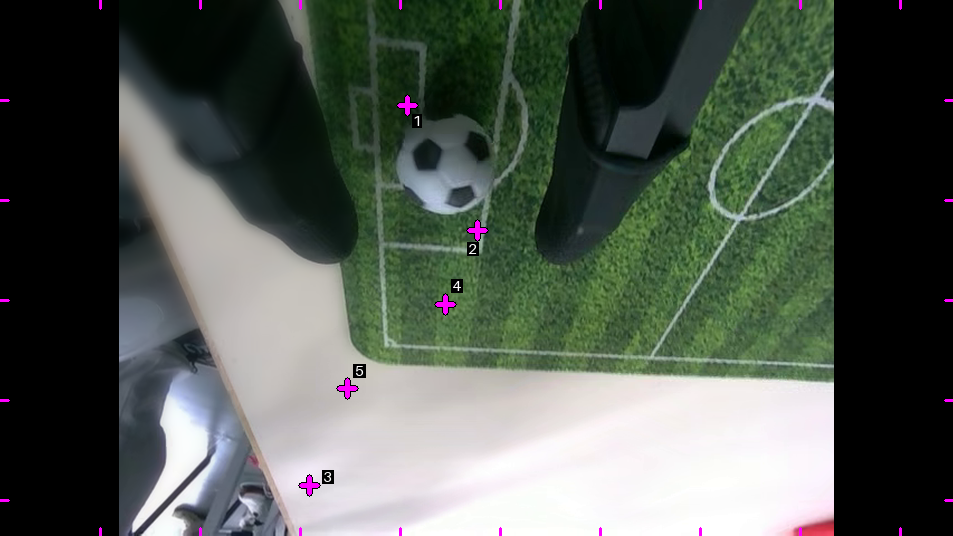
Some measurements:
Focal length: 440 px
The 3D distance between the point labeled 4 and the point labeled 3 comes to 18.1 cm.
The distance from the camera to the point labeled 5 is 18.0 cm.
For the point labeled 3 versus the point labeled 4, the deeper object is the point labeled 3.
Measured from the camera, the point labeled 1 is 10.3 cm away.
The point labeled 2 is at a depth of 12.9 cm.
